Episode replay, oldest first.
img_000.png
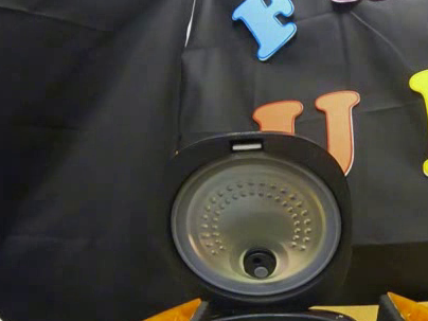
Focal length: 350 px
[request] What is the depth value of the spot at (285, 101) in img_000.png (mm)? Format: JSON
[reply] {"result_mm": 963}
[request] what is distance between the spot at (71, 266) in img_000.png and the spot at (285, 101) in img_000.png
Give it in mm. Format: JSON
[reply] {"result_mm": 816}
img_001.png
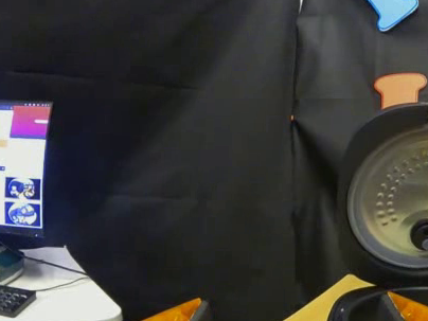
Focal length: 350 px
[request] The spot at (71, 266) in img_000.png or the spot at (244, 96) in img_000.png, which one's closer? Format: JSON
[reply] {"result": "spot at (71, 266) in img_000.png"}
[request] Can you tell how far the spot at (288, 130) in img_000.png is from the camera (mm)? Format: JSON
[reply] {"result_mm": 936}
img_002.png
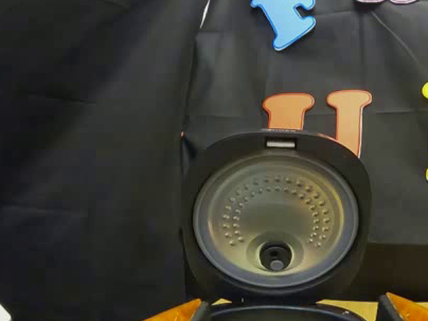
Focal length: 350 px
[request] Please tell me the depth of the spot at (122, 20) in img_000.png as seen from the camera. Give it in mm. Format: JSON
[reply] {"result_mm": 1030}
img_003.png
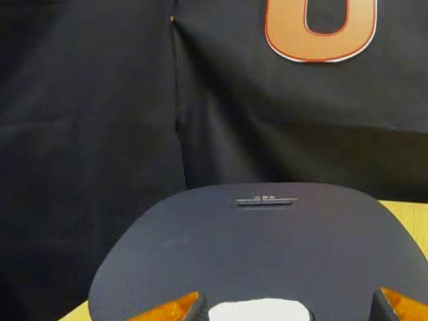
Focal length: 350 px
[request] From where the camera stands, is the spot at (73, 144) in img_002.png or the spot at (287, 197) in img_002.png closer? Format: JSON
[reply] {"result": "spot at (287, 197) in img_002.png"}
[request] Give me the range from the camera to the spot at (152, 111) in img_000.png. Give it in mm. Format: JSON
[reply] {"result_mm": 1084}
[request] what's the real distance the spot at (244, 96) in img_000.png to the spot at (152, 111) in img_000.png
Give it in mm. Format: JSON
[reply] {"result_mm": 301}
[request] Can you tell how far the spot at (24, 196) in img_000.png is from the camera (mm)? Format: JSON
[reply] {"result_mm": 796}
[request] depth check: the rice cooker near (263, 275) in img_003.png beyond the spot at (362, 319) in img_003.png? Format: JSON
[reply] {"result": true}
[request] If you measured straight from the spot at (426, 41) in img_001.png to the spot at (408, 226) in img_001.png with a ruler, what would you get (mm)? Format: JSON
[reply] {"result_mm": 741}
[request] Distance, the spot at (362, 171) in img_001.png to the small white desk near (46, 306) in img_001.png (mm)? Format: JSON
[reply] {"result_mm": 532}
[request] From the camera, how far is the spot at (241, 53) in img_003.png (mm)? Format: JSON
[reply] {"result_mm": 810}
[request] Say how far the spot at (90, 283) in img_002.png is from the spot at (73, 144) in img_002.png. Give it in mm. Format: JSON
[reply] {"result_mm": 433}
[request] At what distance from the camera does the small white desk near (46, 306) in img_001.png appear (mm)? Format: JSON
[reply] {"result_mm": 463}
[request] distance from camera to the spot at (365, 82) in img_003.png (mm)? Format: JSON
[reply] {"result_mm": 646}
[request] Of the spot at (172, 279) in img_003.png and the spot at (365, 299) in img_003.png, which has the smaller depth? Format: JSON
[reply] {"result": "spot at (365, 299) in img_003.png"}
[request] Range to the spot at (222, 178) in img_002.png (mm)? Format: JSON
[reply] {"result_mm": 375}
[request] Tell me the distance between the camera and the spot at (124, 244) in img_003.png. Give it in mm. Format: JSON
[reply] {"result_mm": 224}
